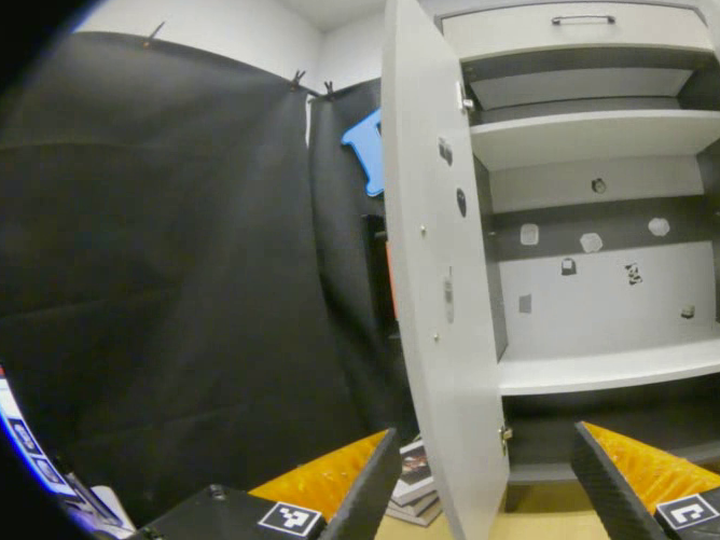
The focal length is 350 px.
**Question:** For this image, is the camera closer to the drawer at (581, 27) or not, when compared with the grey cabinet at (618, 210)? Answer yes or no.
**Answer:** Yes.

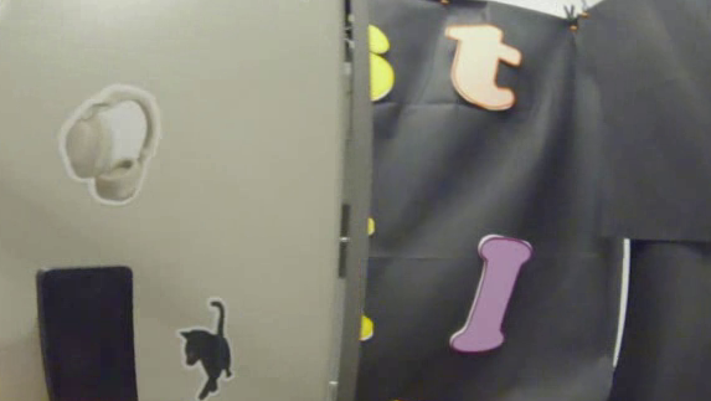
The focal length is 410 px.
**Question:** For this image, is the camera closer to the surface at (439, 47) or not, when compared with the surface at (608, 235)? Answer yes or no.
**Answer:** No.

